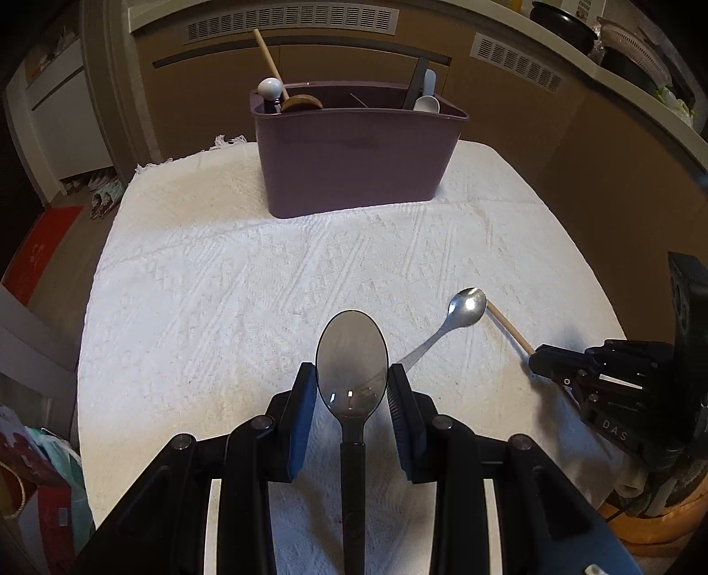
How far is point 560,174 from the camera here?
59.8 cm

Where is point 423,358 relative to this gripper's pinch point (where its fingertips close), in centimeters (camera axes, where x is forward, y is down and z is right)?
(5.6, 0.6, 5.0)

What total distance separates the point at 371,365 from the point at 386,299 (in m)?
0.097

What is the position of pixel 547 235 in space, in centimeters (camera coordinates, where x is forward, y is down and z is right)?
(28.6, -8.7, 25.7)

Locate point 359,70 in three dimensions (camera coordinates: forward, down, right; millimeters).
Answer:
(517, -594, 20)

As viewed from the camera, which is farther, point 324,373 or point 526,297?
point 526,297

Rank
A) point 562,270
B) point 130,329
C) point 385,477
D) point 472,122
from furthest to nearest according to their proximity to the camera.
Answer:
1. point 472,122
2. point 562,270
3. point 130,329
4. point 385,477

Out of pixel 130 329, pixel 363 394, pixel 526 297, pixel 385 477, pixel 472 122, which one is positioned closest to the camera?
pixel 363 394

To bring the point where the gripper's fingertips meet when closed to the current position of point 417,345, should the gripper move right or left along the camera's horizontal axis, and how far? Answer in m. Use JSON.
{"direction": "right", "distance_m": 0.047}

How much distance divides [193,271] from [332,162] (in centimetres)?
14.6

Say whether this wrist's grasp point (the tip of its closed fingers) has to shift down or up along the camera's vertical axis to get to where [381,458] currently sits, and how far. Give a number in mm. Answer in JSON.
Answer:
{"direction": "down", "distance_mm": 62}

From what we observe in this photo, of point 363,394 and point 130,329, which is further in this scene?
point 130,329

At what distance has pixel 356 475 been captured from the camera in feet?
0.326

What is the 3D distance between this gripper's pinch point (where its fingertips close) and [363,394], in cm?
2.0

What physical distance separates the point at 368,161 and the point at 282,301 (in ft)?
0.446

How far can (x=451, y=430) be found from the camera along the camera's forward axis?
77mm

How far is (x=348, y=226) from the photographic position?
241 millimetres

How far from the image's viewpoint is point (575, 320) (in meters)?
0.223

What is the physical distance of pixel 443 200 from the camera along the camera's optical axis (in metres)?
0.281

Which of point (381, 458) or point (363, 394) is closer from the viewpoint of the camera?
point (363, 394)

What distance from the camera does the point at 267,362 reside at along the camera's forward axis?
0.172 meters

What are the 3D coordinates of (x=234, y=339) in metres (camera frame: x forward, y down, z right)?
(0.177, 0.027, -0.082)

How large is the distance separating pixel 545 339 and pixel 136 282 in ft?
1.233

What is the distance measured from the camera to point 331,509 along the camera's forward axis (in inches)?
5.05

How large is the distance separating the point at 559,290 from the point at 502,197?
147mm

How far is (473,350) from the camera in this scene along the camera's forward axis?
194mm

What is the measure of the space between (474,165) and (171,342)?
1.401 ft
